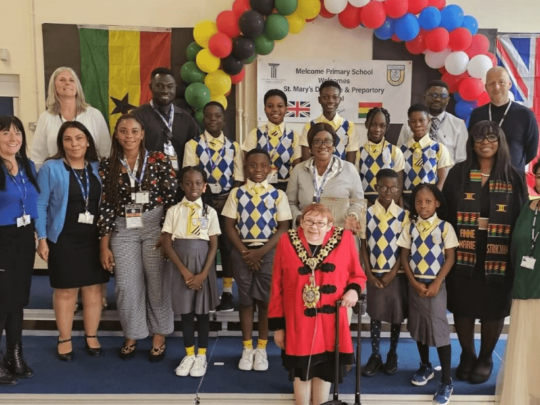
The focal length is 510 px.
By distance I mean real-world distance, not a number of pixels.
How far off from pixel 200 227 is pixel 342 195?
3.16ft

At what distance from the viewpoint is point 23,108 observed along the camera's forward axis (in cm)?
583

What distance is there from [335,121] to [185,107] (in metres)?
2.08

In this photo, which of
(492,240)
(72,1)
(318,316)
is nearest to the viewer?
(318,316)

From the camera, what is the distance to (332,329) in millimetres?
2622

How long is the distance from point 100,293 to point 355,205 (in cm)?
197

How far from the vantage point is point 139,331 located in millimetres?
3617

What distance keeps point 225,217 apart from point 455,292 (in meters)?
1.59

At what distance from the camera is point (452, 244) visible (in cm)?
315

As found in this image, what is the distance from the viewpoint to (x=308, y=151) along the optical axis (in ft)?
12.2

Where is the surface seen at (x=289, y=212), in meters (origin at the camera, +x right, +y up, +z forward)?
(0.13, -0.07, 3.38)

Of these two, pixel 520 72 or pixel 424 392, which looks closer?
pixel 424 392

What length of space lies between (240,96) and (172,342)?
2.91m

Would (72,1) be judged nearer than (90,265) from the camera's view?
No

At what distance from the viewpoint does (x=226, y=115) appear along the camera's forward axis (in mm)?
5791

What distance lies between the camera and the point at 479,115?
3942mm

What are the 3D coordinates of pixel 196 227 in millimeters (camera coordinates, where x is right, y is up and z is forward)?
(-480, -166, 3341)

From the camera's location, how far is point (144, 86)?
575 cm

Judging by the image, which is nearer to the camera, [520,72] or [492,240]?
[492,240]

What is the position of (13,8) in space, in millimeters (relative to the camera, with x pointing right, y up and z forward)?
(-2840, 2151, 5671)

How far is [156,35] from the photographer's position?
18.6 ft

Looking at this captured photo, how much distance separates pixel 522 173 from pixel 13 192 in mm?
3258

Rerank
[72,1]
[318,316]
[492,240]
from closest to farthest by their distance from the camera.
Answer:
[318,316]
[492,240]
[72,1]
